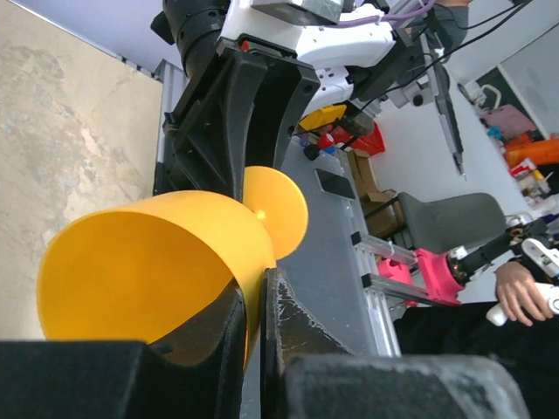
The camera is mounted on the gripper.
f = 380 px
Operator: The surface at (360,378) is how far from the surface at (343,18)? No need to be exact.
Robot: 48 centimetres
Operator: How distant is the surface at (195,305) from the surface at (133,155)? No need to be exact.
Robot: 49 centimetres
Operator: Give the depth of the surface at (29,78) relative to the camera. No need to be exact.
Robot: 55 centimetres
